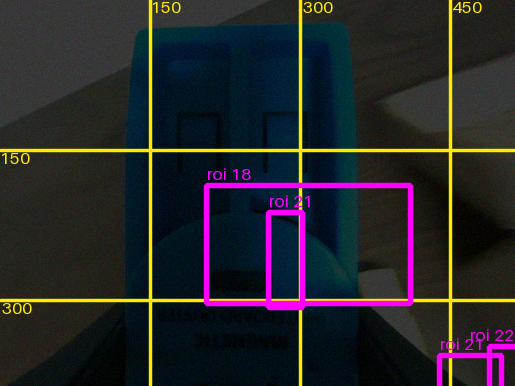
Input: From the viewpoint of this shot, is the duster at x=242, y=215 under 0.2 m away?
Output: Yes.
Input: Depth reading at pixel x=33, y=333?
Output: Approx. 0.281 m.
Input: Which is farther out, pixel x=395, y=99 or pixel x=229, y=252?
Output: Pixel x=395, y=99.
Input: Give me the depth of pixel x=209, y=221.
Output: Approx. 0.072 m.
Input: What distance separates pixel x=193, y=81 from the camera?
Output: Approx. 0.083 m.
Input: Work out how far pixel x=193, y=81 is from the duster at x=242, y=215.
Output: Approx. 0.036 m.
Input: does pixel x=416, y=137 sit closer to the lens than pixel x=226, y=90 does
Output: No.
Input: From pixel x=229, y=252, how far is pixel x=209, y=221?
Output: Approx. 0.008 m.
